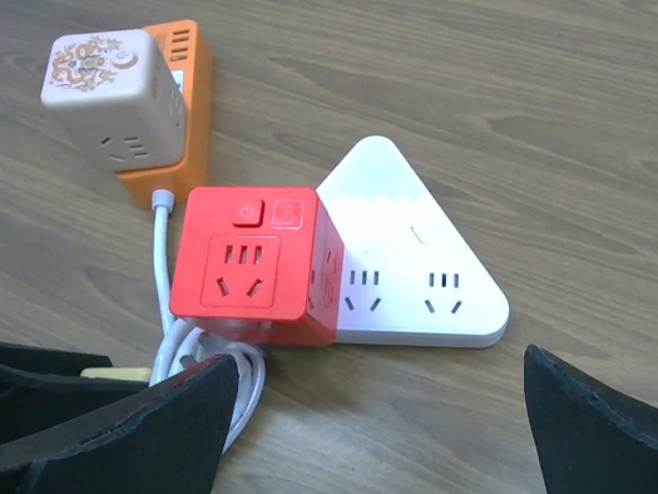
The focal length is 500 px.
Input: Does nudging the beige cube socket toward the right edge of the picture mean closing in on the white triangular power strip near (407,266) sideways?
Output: yes
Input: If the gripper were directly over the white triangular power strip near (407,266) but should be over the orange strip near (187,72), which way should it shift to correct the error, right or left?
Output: left
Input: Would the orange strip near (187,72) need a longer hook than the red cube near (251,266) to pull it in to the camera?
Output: yes
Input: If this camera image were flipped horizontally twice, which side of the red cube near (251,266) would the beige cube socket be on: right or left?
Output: left
